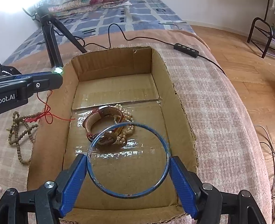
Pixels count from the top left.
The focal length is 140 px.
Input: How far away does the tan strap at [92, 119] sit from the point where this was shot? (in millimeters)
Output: ~211 mm
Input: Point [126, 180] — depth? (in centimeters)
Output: ~16.6 cm
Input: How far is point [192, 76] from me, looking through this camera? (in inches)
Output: ~11.2 in
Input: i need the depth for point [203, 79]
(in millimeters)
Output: ~278 mm
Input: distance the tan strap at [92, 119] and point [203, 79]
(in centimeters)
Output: ~23.3 cm
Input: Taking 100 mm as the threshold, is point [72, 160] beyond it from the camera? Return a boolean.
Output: true
